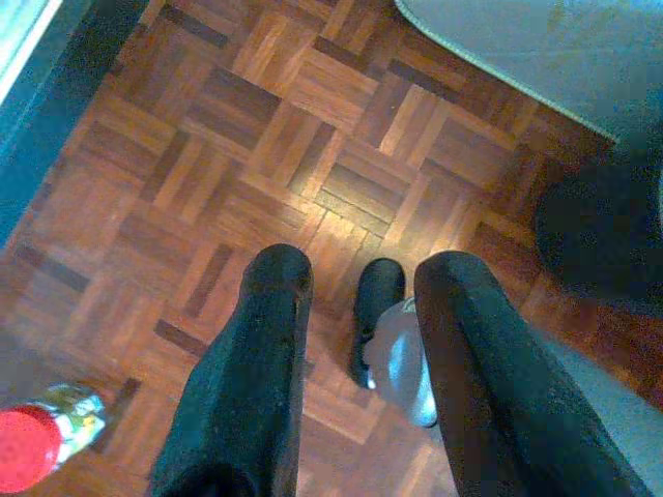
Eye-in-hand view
What's the as-the-crow-flies distance from the red cap near column 40, row 442 to the spot at column 538, row 245 (cm)? Answer in a sentence.
A straight line from the red cap near column 40, row 442 to the spot at column 538, row 245 would be 75.5 cm long.
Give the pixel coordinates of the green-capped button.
No green-capped button in view, so I can't say.
